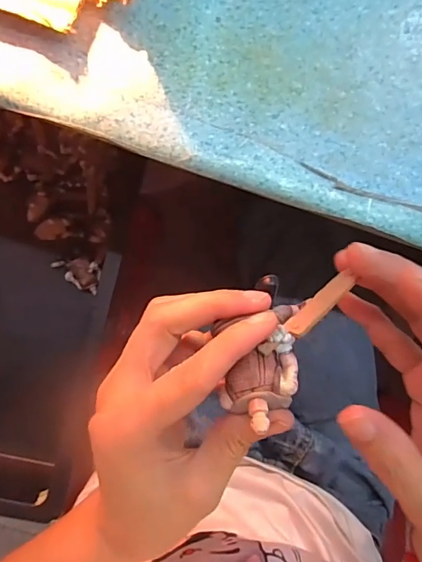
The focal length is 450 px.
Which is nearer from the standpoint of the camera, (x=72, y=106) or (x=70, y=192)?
(x=72, y=106)

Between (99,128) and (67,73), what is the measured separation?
0.112ft

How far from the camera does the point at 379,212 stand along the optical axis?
0.877 ft

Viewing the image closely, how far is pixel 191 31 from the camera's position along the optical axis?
25.3 centimetres

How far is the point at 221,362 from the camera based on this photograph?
17.1 centimetres

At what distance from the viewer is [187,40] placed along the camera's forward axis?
9.94 inches

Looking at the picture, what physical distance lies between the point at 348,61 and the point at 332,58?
0.01m

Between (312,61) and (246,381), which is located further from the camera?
(312,61)

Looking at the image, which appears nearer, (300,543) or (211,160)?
(211,160)

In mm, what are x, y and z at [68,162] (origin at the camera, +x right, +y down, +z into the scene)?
(-168, -140, 529)

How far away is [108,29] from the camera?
25.1cm

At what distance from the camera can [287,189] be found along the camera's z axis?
261mm

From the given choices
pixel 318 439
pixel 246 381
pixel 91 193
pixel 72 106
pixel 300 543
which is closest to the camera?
pixel 246 381

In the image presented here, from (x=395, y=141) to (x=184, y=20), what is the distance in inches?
5.54

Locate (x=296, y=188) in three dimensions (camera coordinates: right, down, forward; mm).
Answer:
(50, -54, 262)

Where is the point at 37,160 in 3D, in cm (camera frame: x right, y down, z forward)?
(-20.3, -14.1, 52.5)

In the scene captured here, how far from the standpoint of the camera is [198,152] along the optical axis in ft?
0.84

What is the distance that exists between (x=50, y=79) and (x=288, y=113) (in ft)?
0.44

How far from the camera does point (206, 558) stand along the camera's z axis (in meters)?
0.30

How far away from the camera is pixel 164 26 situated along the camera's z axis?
0.824ft

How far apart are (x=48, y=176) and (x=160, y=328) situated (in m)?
0.41

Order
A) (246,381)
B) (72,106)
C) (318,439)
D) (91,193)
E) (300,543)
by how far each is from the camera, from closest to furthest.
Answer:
(246,381) < (72,106) < (300,543) < (318,439) < (91,193)

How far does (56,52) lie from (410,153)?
0.693 feet
